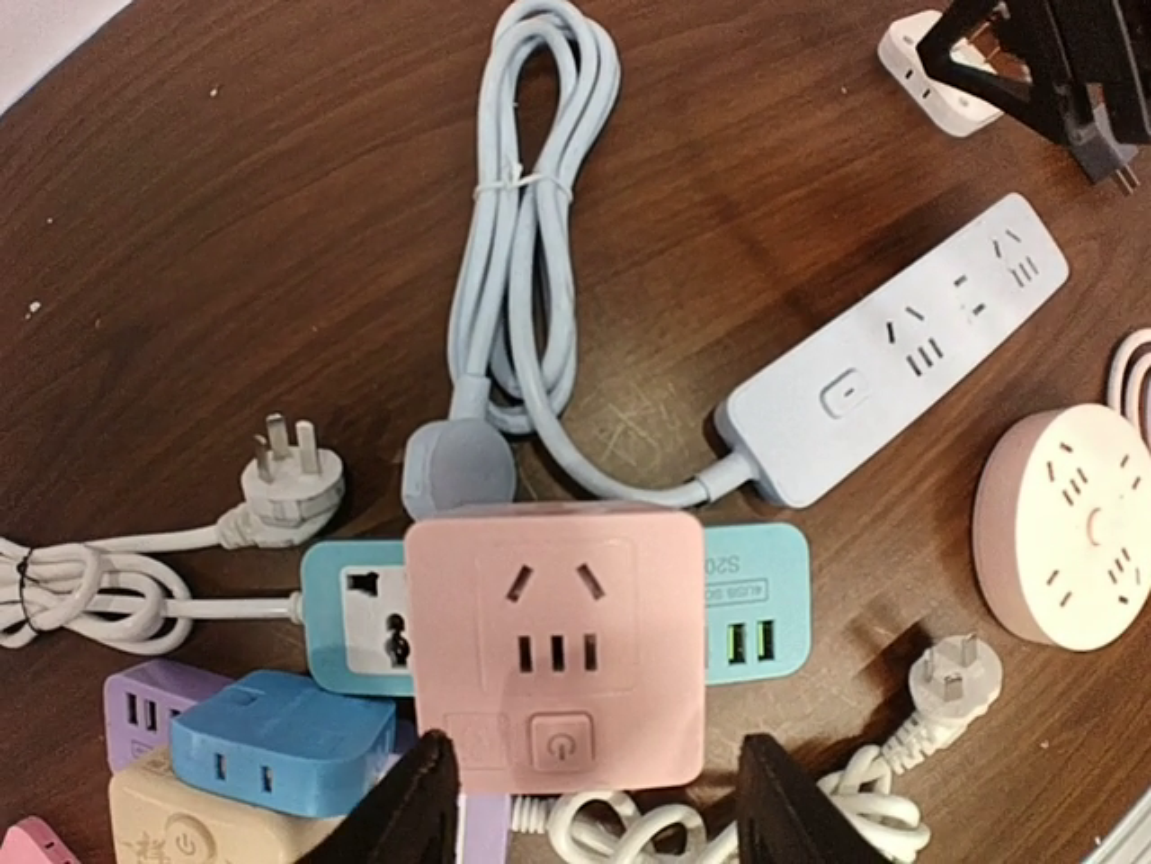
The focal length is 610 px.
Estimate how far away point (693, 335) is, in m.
0.214
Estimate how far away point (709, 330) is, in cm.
21.5
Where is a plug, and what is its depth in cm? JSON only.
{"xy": [957, 675], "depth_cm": 16.9}
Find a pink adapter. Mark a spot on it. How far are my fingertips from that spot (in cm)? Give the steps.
Where the fingertips would meet: at (597, 764), depth ≈ 9.3 cm
Pink adapter: at (558, 612), depth ≈ 11.4 cm
Forward = object depth − fingertip depth = 11.4 − 9.3 = 2.1 cm
Right of the fingertips ≈ -0.7 cm
Down from the fingertips ≈ -2.1 cm
Total distance = √(forward² + right² + down²) = √(2.1² + (-0.7)² + (-2.1)²) = 3.1 cm
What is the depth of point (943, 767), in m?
0.201
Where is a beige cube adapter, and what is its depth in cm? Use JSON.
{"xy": [166, 819], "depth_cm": 10.5}
